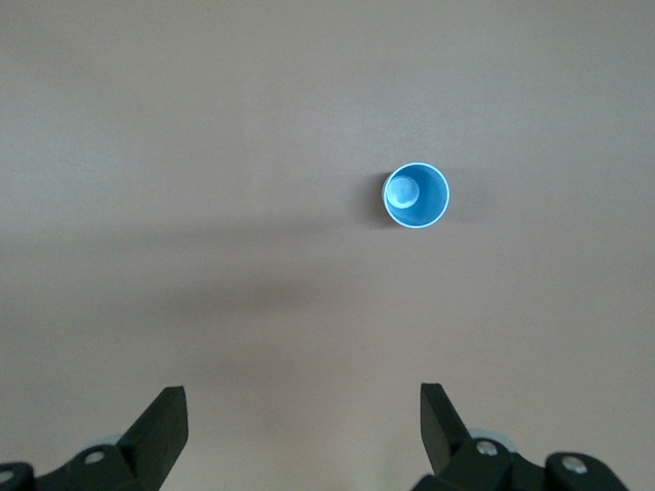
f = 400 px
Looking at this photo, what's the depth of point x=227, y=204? 584 mm
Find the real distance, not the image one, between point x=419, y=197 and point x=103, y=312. 515 mm
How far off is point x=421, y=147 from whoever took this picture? 565 mm
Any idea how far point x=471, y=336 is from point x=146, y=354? 512 mm
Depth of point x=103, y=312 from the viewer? 616 mm
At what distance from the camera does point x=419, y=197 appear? 568 mm
